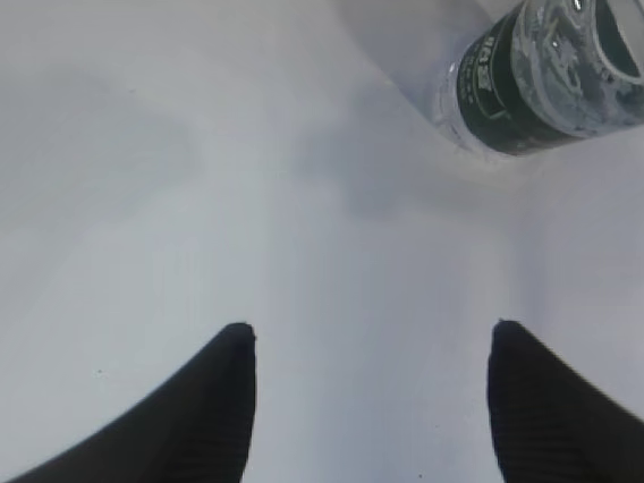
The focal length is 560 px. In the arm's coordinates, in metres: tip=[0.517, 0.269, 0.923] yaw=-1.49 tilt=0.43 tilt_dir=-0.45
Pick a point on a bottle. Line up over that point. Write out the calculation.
Bottle: pixel (567, 64)
Where the gripper would land: (299, 281)
Offset right in the image ~ 0.072 m
Offset up in the image ~ 0.079 m
Image right, in the arm's axes = (cos(yaw), sin(yaw)) = (cos(-1.49), sin(-1.49)) = (0.081, -0.997)
Image up, in the arm's axes = (-sin(yaw), cos(yaw)) = (0.997, 0.081)
Move = offset right * image right + offset up * image up = 0.072 * (0.081, -0.997) + 0.079 * (0.997, 0.081) = (0.085, -0.065) m
Target = tip + move = (0.517, 0.269) + (0.085, -0.065) = (0.602, 0.204) m
Distance to move = sqrt(0.085**2 + (-0.065)**2) = 0.107 m
Lined up before the move (within 0.02 m)? 0.107 >= 0.02, so no
